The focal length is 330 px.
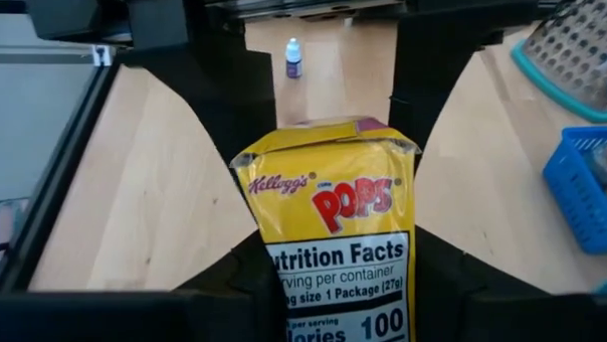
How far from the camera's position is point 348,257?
0.07 meters

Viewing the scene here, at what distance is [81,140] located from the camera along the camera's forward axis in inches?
13.89

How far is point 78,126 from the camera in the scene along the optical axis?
35.9 centimetres

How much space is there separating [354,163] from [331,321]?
0.117ft

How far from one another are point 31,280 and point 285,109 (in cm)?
28.3

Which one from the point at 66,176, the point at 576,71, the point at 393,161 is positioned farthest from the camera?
the point at 576,71

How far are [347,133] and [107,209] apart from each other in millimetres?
305

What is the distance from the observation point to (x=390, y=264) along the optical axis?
0.237ft

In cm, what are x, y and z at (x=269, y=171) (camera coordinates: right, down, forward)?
(-0.8, 0.0, 7.5)

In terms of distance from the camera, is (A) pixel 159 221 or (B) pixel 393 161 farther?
(A) pixel 159 221

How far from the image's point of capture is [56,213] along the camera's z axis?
0.31 metres

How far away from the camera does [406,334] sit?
7.6cm

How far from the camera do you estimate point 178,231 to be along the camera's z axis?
0.30 meters

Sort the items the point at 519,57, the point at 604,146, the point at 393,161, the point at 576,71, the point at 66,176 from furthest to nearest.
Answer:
the point at 519,57 > the point at 576,71 > the point at 66,176 > the point at 604,146 > the point at 393,161

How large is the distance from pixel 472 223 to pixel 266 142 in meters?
0.28

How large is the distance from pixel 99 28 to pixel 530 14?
0.11 meters

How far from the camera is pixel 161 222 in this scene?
0.30 m

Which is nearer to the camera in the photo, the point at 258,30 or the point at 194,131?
the point at 194,131

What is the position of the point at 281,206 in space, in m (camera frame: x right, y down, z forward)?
(-0.005, 0.008, 0.073)

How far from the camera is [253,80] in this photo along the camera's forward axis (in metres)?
0.13

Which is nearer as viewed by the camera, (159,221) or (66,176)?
(159,221)

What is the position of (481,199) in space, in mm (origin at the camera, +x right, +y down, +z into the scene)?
(176, 28, 317)

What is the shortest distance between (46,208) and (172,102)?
163 mm
